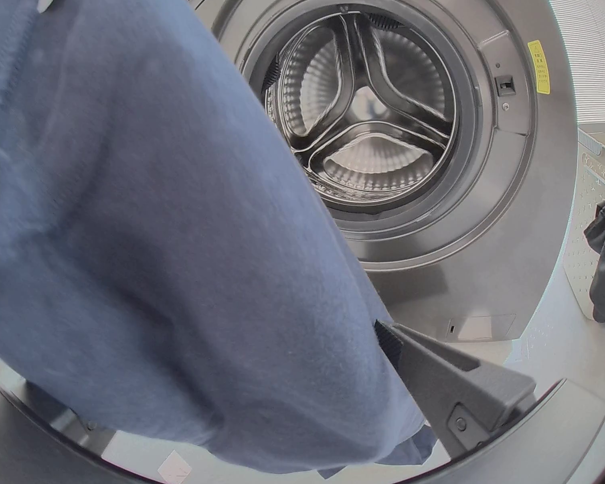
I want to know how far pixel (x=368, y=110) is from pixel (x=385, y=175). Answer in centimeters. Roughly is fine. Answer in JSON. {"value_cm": 17}
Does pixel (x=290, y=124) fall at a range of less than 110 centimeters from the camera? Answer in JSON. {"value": true}
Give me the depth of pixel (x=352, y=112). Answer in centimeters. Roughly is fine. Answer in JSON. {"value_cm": 45}
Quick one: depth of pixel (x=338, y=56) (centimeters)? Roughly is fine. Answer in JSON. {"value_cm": 38}
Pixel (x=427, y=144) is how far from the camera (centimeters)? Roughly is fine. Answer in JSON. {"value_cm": 44}
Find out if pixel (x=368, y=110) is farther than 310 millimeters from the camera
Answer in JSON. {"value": true}
